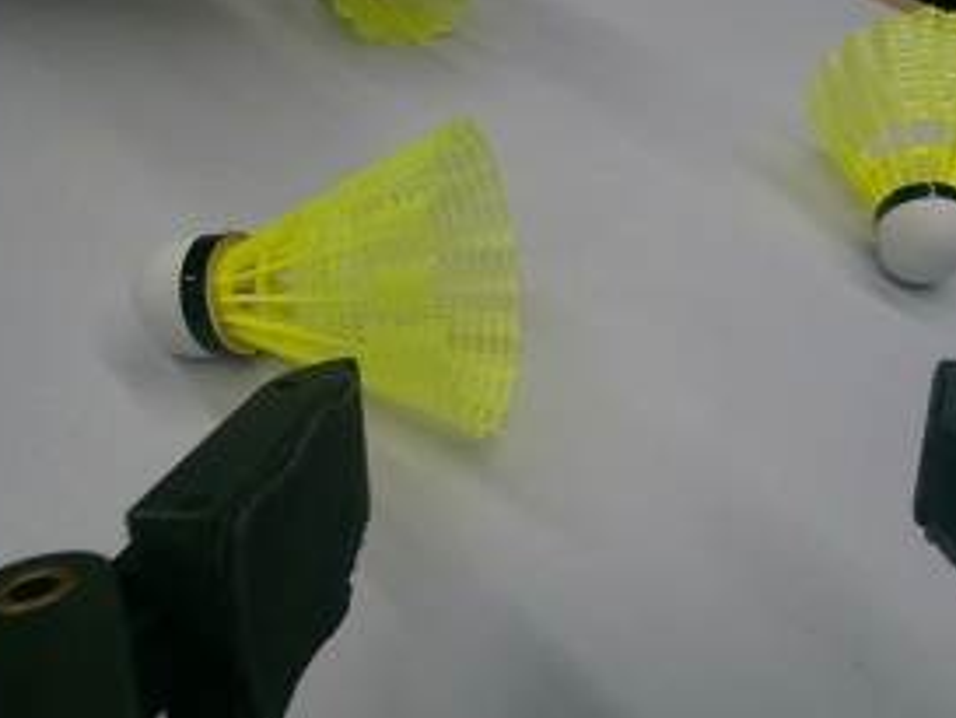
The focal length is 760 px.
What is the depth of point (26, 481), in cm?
14.5
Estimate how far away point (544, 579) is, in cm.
14.7
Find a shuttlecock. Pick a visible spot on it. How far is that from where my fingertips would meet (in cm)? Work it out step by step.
Where the fingertips would meet: pixel (636, 397), depth ≈ 11.2 cm
Shuttlecock: pixel (905, 96), depth ≈ 23.5 cm
Forward = object depth − fingertip depth = 23.5 − 11.2 = 12.3 cm
Right of the fingertips ≈ 9.3 cm
Down from the fingertips ≈ -8.6 cm
Total distance = √(forward² + right² + down²) = √(12.3² + 9.3² + (-8.6)²) = 17.7 cm
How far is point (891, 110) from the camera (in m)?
0.236
